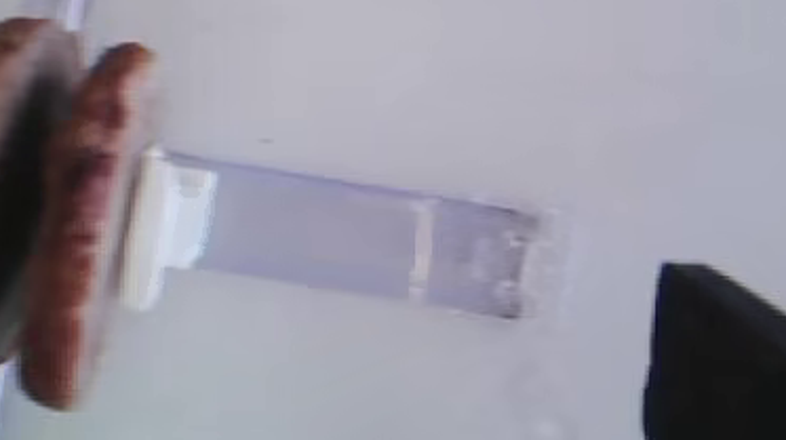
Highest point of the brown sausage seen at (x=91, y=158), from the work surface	10 centimeters
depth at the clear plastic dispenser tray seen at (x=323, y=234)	32 centimeters
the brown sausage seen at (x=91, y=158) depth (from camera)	22 centimeters
